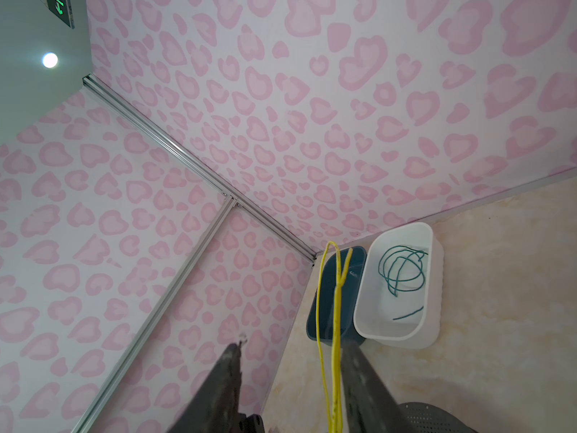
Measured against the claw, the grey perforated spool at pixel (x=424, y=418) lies right.
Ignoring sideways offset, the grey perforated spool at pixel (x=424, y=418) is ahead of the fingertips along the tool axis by 11.1 cm.
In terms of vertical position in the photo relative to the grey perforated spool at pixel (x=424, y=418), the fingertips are further up.
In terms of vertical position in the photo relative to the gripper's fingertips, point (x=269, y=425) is further down.
